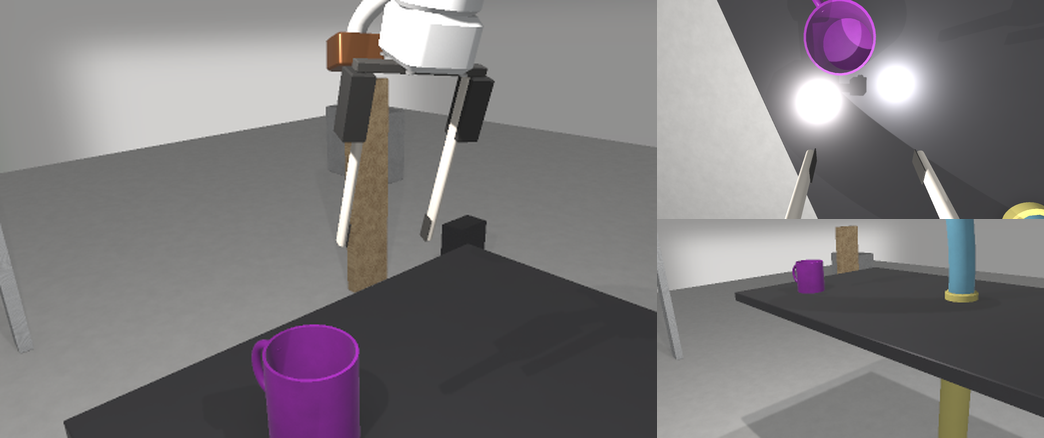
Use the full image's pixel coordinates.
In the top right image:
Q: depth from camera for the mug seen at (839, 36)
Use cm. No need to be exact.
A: 33 cm
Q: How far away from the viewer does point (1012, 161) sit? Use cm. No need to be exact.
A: 35 cm
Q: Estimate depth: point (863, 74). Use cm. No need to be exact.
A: 34 cm
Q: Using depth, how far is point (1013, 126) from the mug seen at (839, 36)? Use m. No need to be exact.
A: 0.34 m
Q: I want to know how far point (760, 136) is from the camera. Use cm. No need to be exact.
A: 121 cm
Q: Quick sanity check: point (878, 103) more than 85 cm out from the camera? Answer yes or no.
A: No
